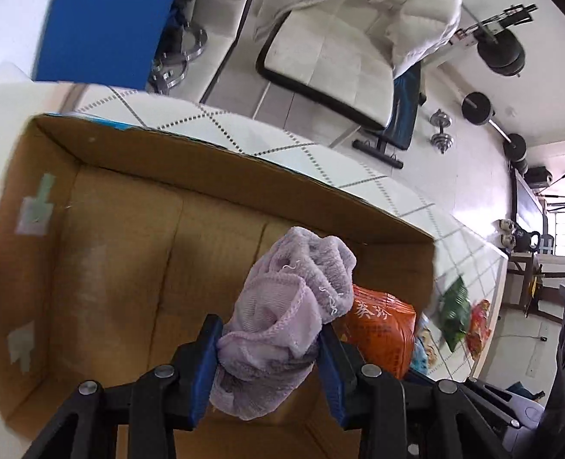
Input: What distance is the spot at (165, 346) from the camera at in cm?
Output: roughly 22.5 cm
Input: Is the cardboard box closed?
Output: No, the cardboard box is open.
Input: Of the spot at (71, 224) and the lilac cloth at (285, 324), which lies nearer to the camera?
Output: the lilac cloth at (285, 324)
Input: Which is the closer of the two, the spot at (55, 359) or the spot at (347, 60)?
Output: the spot at (55, 359)
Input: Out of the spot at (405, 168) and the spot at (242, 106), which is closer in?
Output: the spot at (242, 106)
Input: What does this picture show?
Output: A black gripper holds a bunched-up pinkish-purple cloth over an open cardboard box with an orange packet in it, on a table with a white patterned cover, with a chair and dumbbells in the room behind.
